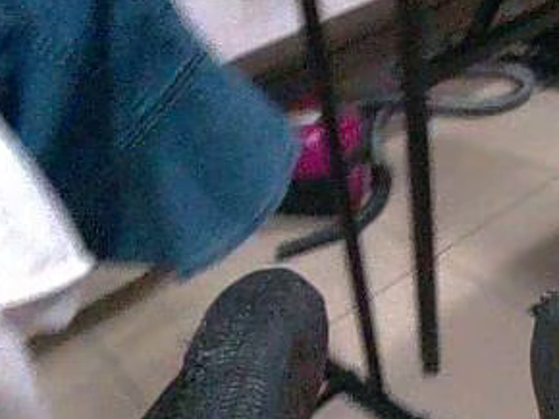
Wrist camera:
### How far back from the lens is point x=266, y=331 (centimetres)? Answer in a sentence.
In this image, the depth of point x=266, y=331 is roughly 8.1 centimetres.

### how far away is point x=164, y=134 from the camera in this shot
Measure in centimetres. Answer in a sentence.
The distance between the lens and point x=164, y=134 is 58.9 centimetres.

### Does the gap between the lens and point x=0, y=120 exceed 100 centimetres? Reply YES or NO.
NO.

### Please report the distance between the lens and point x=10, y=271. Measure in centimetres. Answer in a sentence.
In camera coordinates, point x=10, y=271 has a depth of 54.2 centimetres.

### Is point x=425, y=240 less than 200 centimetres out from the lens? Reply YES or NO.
YES.

